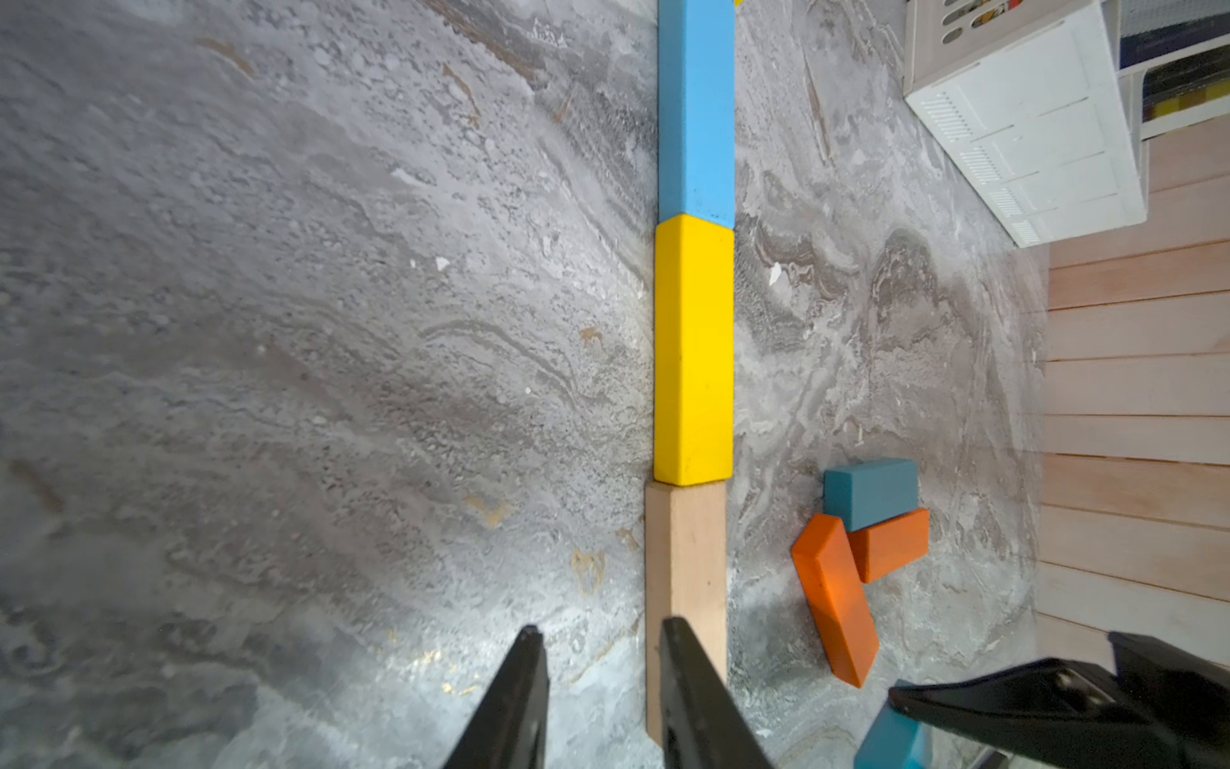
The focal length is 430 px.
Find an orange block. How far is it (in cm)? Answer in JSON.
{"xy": [822, 554], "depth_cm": 20.6}
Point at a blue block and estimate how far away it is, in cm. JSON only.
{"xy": [694, 145], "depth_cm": 15.3}
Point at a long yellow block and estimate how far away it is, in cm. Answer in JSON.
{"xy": [694, 263], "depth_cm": 15.2}
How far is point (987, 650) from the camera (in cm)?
40.6
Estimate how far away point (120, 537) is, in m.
0.08
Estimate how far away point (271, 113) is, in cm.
9.6
